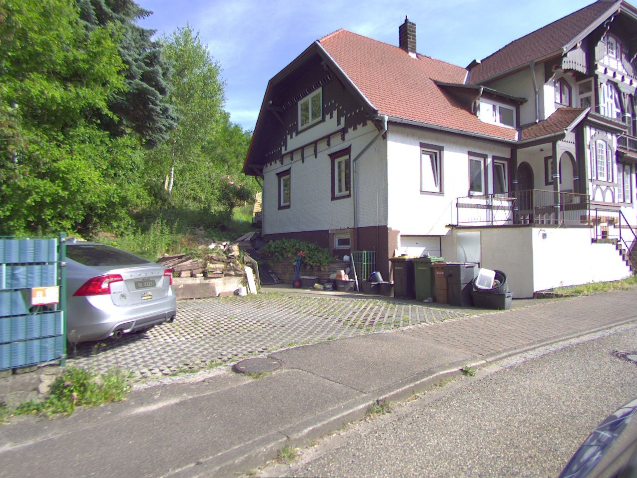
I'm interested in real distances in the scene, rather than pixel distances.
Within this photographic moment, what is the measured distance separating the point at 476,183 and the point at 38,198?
44.9 ft

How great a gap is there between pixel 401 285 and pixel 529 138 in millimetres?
7980

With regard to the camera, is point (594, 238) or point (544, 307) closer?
point (544, 307)

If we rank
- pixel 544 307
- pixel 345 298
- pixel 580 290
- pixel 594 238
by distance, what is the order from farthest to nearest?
1. pixel 594 238
2. pixel 580 290
3. pixel 345 298
4. pixel 544 307

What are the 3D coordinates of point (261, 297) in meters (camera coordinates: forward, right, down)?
(10.01, -1.47, 1.43)

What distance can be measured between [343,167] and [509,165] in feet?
20.0

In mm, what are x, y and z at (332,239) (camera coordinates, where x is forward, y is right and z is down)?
(14023, 469, 40)

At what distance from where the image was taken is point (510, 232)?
1163cm

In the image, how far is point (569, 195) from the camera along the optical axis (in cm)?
1482

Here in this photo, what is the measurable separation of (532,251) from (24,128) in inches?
524

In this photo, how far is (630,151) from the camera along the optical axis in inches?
614

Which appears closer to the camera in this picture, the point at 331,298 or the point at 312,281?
the point at 331,298

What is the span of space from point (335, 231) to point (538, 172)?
8.35 metres

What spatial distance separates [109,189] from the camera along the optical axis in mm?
10711

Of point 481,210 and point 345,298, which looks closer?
point 345,298

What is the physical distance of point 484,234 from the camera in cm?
1229

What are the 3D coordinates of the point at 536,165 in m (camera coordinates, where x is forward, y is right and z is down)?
(15.79, 8.29, -2.72)

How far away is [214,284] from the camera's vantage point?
412 inches

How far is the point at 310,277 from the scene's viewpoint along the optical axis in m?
12.0

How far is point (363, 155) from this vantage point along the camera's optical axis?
12.6m

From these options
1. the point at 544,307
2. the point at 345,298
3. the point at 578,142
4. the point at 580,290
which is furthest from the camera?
the point at 578,142

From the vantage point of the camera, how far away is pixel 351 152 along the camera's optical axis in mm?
13042

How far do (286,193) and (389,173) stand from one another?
6951 mm
